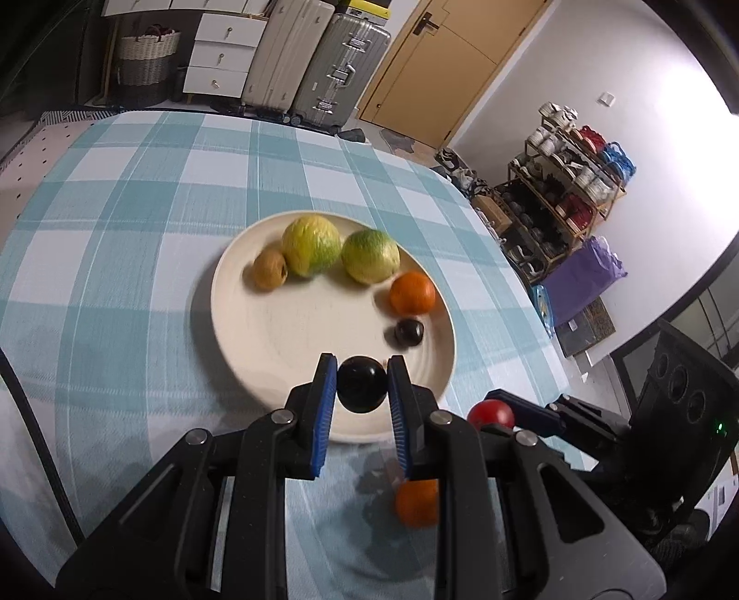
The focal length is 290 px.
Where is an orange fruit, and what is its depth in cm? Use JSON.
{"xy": [411, 292], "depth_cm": 23.7}
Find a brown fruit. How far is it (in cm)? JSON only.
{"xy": [270, 267], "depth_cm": 19.3}
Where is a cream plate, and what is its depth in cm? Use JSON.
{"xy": [273, 336], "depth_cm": 19.0}
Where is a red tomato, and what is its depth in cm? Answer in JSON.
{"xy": [488, 411], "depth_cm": 14.7}
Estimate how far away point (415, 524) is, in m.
0.130
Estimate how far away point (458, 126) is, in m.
2.109
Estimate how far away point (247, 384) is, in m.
0.139
